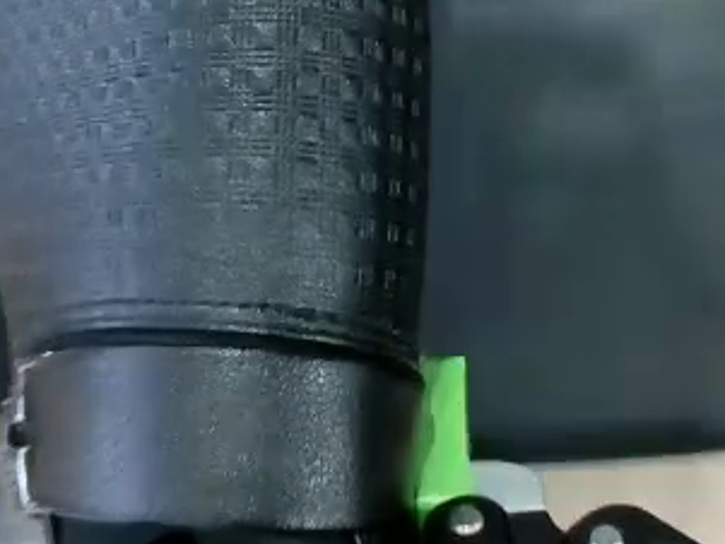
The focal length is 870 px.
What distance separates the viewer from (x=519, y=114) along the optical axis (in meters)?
0.243

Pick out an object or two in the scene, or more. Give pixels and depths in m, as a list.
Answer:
- held shoe [203,68]: 0.101 m

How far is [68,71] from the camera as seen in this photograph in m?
0.104

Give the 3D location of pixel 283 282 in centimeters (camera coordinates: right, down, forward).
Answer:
(-0.9, 0.1, 10.3)

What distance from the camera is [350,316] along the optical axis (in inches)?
4.19

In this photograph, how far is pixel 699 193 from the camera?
0.785 ft

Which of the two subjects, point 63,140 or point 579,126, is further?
point 579,126

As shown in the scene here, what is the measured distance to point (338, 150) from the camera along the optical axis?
10.5cm

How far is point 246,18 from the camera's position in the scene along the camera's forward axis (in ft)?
0.331

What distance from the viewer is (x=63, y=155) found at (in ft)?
0.344

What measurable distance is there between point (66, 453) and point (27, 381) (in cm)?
1.3

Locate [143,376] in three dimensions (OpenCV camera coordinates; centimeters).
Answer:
(-2.6, 1.3, 10.1)

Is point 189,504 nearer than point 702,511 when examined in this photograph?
Yes

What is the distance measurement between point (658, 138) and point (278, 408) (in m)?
0.173

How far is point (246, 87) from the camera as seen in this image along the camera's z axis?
0.101 meters

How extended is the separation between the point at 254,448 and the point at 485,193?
0.540 ft

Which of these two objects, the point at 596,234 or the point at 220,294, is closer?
the point at 220,294
